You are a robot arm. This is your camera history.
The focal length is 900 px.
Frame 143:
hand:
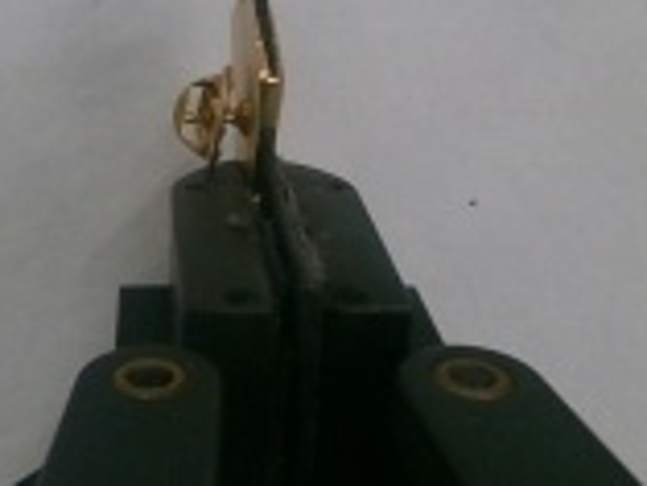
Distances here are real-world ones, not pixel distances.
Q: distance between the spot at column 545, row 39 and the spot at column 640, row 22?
The distance is about 2.0 centimeters.
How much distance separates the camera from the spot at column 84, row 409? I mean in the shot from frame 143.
It's 6.8 centimeters away.
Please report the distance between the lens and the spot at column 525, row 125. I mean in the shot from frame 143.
About 14.4 centimeters from the camera.
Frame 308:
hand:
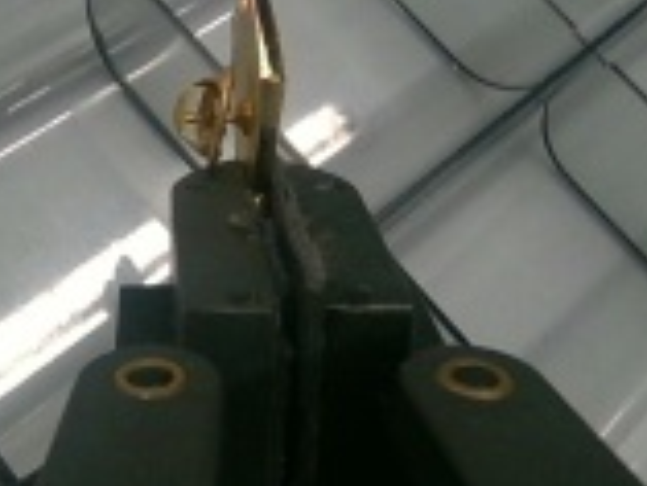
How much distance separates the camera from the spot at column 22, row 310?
The depth is 12.9 centimeters.
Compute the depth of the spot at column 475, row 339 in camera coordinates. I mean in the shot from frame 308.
Approximately 15.8 centimeters.
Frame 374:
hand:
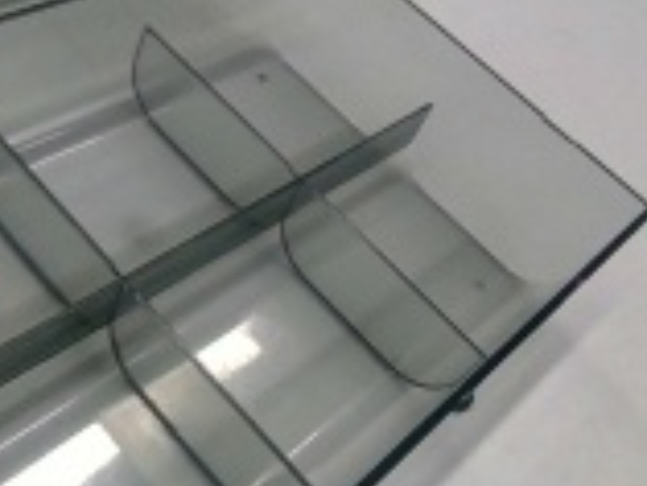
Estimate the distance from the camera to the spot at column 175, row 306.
Somewhere near 21.2 centimeters.
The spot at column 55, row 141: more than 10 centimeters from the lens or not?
Yep.
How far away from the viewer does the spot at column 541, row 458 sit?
Roughly 23.6 centimeters.
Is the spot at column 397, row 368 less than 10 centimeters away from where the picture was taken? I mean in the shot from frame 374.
Nope.
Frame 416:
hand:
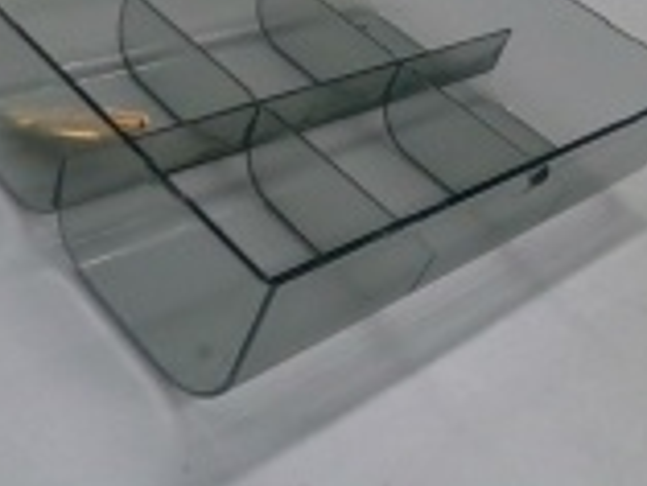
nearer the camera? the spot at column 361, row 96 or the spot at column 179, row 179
The spot at column 179, row 179 is nearer.
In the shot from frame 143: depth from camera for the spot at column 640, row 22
Around 15.8 centimeters.
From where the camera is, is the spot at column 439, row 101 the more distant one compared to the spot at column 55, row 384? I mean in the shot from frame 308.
Yep.
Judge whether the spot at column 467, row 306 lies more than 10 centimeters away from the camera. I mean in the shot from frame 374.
Yep.
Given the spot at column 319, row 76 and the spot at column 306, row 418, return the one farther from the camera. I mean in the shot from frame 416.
The spot at column 319, row 76 is deeper.
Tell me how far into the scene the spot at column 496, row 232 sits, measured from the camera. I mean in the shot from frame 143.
Its depth is about 13.8 centimeters.
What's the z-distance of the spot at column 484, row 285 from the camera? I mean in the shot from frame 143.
Maybe 13.6 centimeters.
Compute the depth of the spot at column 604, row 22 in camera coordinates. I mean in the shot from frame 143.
15.5 centimeters or so.
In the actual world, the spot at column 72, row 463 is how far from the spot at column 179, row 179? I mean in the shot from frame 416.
approx 8.6 centimeters
